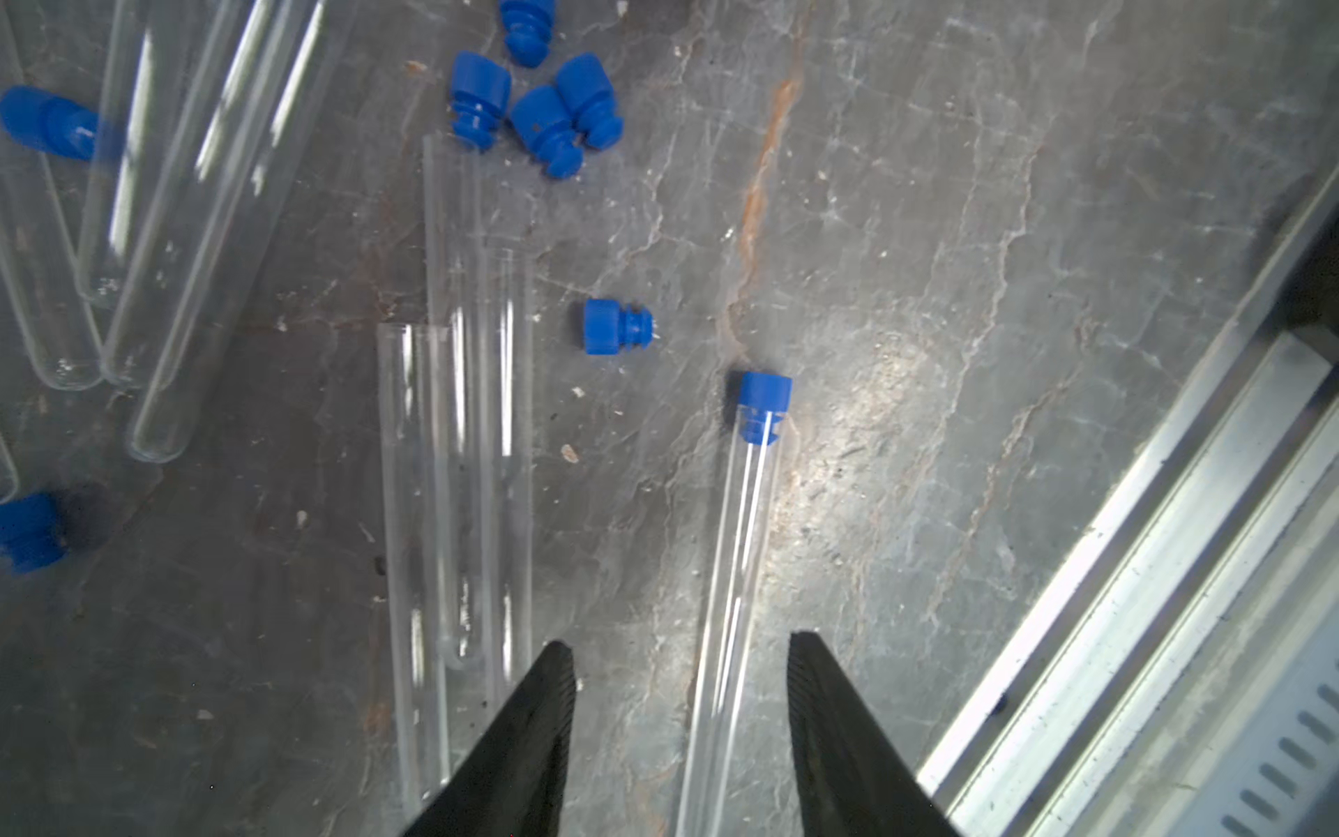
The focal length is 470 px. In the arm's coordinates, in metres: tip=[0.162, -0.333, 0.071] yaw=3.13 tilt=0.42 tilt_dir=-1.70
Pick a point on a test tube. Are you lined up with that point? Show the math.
Test tube: at (764, 393)
Spot straight below the gripper: (667, 561)
Error right in the picture: about 0.029 m
Error up in the picture: about 0.051 m
Picture right, in the arm's axes = (cos(yaw), sin(yaw)) = (cos(3.13), sin(3.13)) = (-1.000, 0.012)
Picture up, in the arm's axes = (-sin(yaw), cos(yaw)) = (-0.012, -1.000)
Move = error right * picture right + error up * picture up = 0.029 * (-1.000, 0.012) + 0.051 * (-0.012, -1.000) = (-0.030, -0.051) m
Goal = tip + move = (0.162, -0.333) + (-0.030, -0.051) = (0.132, -0.384) m
Length of the move = sqrt((-0.030)^2 + (-0.051)^2) = 0.059 m
Lined up (within 0.02 m)? 0.059 >= 0.02, so no
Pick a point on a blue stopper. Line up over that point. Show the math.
Blue stopper: at (583, 85)
Spot straight below the gripper: (667, 561)
Error right in the picture: about -0.023 m
Error up in the picture: about 0.134 m
Picture right, in the arm's axes = (cos(yaw), sin(yaw)) = (cos(3.13), sin(3.13)) = (-1.000, 0.012)
Picture up, in the arm's axes = (-sin(yaw), cos(yaw)) = (-0.012, -1.000)
Move = error right * picture right + error up * picture up = -0.023 * (-1.000, 0.012) + 0.134 * (-0.012, -1.000) = (0.021, -0.134) m
Goal = tip + move = (0.162, -0.333) + (0.021, -0.134) = (0.183, -0.467) m
Length of the move = sqrt(0.021^2 + (-0.134)^2) = 0.136 m
Lined up to begin with (within 0.02 m)? 0.136 >= 0.02, so no
